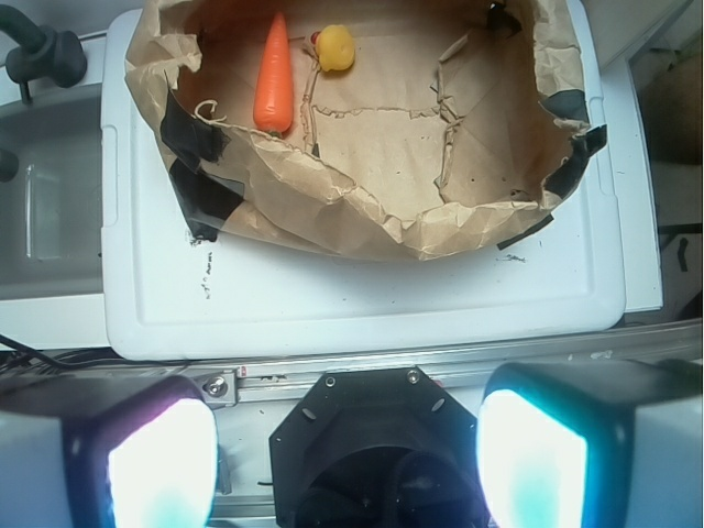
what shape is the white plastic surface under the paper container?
rectangular with rounded corners

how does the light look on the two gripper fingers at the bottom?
very bright and blown out

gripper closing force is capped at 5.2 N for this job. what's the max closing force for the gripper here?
the closing force is capped at 5.2 N.

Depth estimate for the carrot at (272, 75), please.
Approximately 26.2 centimetres

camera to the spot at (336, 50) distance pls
Approximately 26.8 centimetres

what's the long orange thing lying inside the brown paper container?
it looks like a toy carrot.

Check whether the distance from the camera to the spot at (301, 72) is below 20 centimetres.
Nope

